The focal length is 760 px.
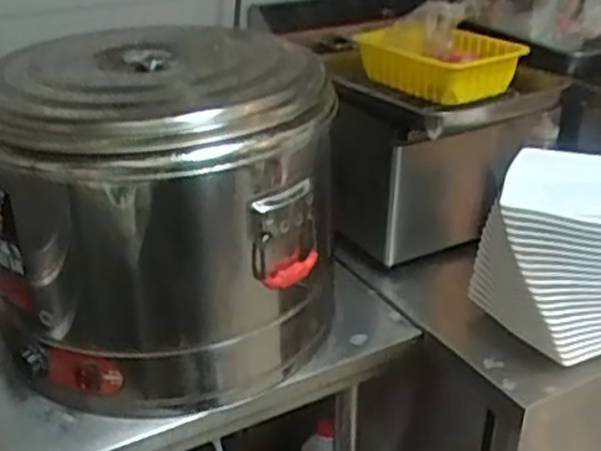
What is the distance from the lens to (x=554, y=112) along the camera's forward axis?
126.3 centimetres

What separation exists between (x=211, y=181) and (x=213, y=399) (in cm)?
29.3

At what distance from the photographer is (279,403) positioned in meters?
1.017

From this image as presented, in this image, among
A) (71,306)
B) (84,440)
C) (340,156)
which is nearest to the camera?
(84,440)

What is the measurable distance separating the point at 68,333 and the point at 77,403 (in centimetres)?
11.7

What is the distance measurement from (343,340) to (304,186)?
11.43 inches

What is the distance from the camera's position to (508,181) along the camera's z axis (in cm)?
110.4

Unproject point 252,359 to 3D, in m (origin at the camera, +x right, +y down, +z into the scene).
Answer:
(-0.063, 0.176, 0.987)

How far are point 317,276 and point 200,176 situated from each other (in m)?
0.408

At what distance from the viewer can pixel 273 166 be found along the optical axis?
3.210ft

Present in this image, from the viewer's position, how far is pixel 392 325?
1.115m

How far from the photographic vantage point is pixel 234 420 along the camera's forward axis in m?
0.994

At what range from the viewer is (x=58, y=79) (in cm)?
93.4

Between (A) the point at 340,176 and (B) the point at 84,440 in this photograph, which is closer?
(B) the point at 84,440

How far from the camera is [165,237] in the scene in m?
0.945

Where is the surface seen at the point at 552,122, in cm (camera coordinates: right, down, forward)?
(42.0, -17.3, 127.9)

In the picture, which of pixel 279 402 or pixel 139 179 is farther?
pixel 279 402

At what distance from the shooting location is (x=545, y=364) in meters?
1.015

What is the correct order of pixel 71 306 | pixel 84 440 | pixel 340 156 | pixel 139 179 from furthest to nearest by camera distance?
pixel 340 156 > pixel 71 306 > pixel 84 440 > pixel 139 179

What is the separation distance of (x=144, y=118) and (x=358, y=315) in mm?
480

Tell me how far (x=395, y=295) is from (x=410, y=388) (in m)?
0.153

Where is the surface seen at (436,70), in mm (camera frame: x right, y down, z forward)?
(217, -248, 1222)
